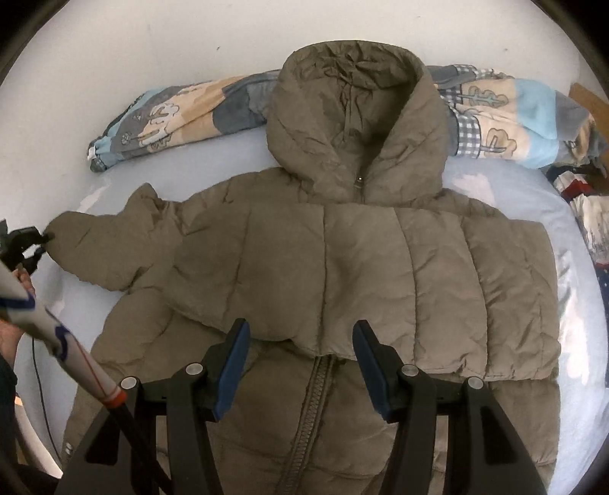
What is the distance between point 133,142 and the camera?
51.4cm

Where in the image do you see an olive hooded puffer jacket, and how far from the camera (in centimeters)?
(343, 267), 18.7 centimeters

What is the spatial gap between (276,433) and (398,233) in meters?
0.192

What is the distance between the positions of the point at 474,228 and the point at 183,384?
27.0 cm

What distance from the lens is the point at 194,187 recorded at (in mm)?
389

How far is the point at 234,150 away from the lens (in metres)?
0.458

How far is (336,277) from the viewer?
18.2 centimetres

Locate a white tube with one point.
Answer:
[57,331]

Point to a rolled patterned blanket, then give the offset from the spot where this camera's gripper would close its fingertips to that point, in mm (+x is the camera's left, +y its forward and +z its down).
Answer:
(171, 114), offset (380, 381, -475)

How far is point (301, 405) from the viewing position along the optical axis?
0.142 metres

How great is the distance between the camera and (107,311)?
243 millimetres

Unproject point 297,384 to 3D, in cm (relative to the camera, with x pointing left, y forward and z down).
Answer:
(0.2, 15.1, 8.6)

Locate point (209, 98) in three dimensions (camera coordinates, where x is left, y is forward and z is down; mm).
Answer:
(227, 446, -411)

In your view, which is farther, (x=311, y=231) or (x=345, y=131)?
(x=345, y=131)

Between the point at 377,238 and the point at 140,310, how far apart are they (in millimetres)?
244

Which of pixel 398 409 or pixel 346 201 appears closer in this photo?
pixel 398 409

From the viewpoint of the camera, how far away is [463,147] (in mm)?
344

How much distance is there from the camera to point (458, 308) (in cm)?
14.9

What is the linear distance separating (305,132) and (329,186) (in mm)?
92

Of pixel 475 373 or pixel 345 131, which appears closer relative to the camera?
pixel 475 373
